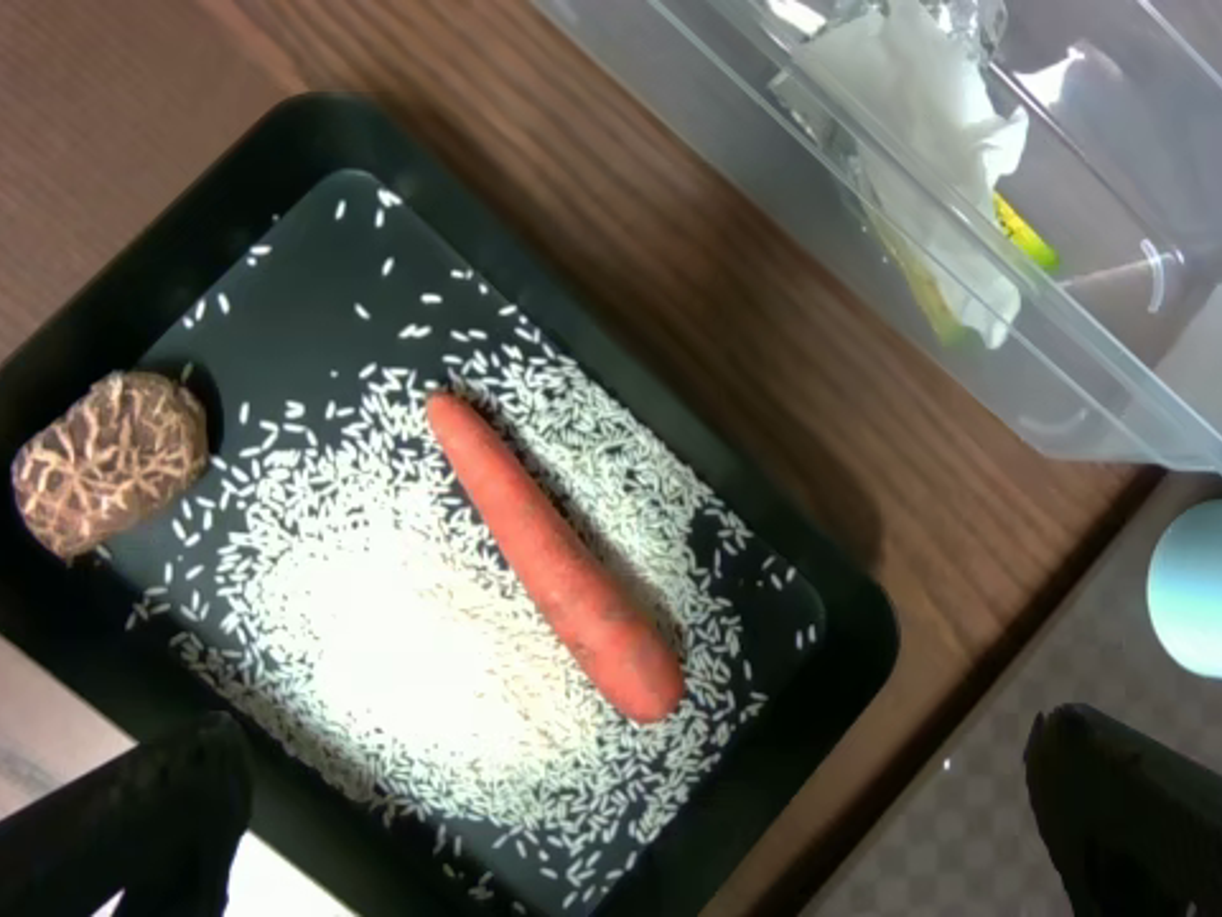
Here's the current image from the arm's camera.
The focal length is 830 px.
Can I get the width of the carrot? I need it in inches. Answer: 0.9 inches wide.
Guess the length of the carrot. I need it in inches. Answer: I'd guess 5.4 inches.
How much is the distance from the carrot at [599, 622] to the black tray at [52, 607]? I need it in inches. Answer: Best guess: 7.0 inches.
